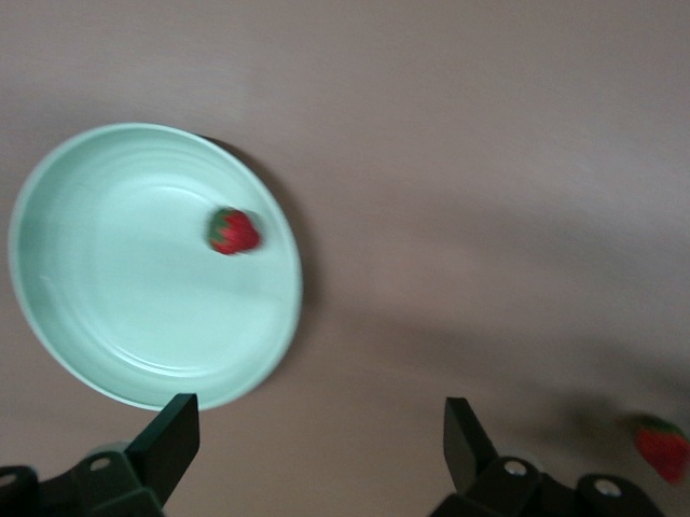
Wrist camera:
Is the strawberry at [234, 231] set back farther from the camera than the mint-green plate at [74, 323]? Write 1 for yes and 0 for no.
0
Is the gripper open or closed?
The gripper is open, with its two fingers spread wide apart.
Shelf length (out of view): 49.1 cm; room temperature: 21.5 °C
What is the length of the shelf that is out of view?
49.1 cm
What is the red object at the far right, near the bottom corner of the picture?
A strawberry
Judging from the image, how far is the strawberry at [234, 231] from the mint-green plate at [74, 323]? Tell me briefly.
As the crow flies, the strawberry at [234, 231] to the mint-green plate at [74, 323] is 6.0 inches.
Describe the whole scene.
A round, pale green plate with a strawberry on it sits on a plain brownish surface. Another strawberry is at the lower right, off the plate. Two black gripper fingers reach in from the bottom edge.
